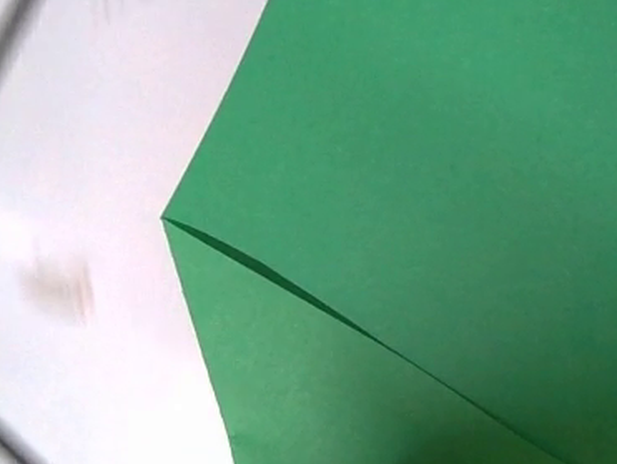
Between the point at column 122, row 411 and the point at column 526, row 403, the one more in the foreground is the point at column 526, row 403.
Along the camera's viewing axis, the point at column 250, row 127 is 10.4 centimeters out.
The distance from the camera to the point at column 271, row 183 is 10.2 centimeters.
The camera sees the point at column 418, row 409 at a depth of 9.0 centimeters.
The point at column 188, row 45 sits 11.1 centimeters from the camera.
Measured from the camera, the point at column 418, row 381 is 9.1 centimeters away.
